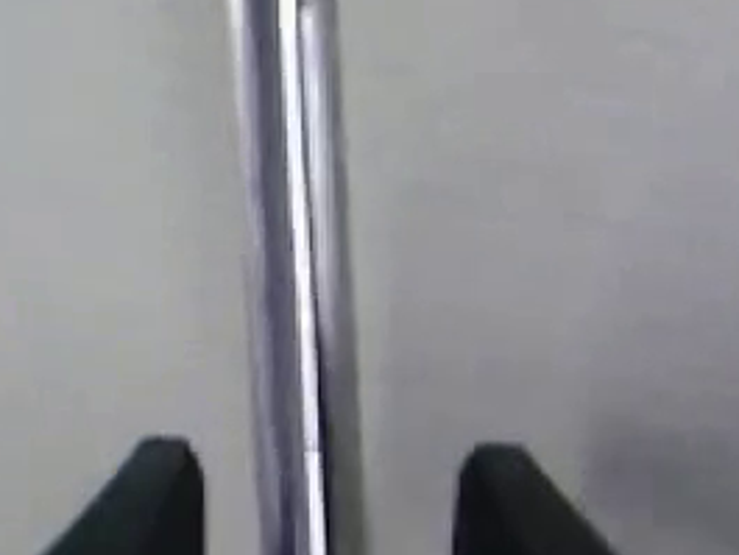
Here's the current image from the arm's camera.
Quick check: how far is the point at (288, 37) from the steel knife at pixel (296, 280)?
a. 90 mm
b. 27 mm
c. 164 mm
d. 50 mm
b.
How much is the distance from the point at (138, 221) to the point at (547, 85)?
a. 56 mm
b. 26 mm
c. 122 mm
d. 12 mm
a.
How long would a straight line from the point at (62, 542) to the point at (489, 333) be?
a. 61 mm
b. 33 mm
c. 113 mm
a.
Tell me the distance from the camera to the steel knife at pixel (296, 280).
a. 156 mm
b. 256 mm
a.
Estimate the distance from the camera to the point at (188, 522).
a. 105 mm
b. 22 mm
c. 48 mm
a.
